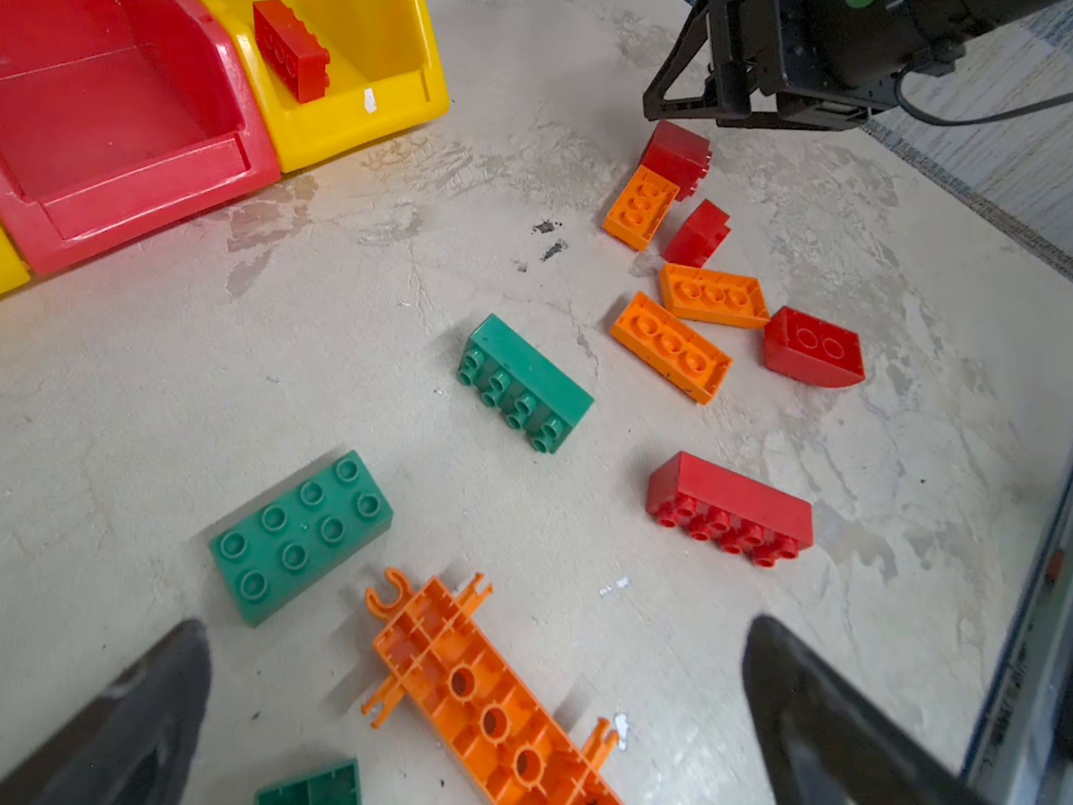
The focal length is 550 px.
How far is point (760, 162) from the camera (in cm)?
44.5
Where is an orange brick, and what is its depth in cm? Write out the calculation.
Pixel: (677, 352)
Edge pixels: (623, 312), (720, 384)
Apparent size = √((720 − 623)² + (384 − 312)²) = 121 px
True size ≈ 6.5 cm
Depth = focal length × true size / apparent size = 550 × 6.5 / 121 = 29.5 cm
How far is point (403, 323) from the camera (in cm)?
29.8
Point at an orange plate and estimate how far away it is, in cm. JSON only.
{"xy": [540, 780], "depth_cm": 18.8}
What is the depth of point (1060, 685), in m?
0.26
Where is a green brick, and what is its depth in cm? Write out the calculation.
Pixel: (306, 532)
Edge pixels: (277, 499), (325, 573)
Apparent size = √((325 − 277)² + (573 − 499)²) = 88 px
True size ≈ 3.2 cm
Depth = focal length × true size / apparent size = 550 × 3.2 / 88 = 20.0 cm
